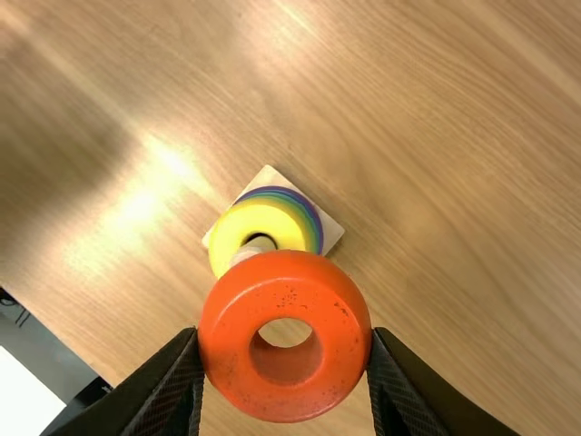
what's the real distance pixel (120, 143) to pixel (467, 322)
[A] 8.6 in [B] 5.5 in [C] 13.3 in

C

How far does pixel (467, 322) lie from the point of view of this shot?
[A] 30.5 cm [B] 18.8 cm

A

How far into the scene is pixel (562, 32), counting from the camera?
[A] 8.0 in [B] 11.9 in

B

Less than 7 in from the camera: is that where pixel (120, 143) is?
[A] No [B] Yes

A

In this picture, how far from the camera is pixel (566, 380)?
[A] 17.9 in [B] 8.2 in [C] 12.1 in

C

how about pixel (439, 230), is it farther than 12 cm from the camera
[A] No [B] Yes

B

